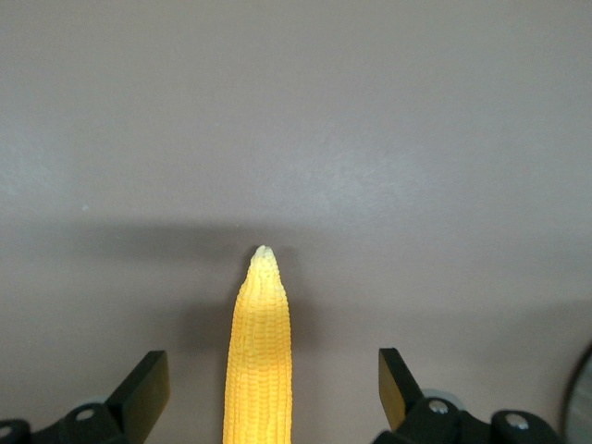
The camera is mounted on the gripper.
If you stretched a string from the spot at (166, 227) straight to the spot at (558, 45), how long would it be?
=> 13.3 inches
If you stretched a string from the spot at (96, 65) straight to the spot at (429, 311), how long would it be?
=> 12.5 inches
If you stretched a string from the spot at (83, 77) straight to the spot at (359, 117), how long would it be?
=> 8.2 inches
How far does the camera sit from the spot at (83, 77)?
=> 10.4 inches
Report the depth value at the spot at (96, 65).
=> 10.4 inches
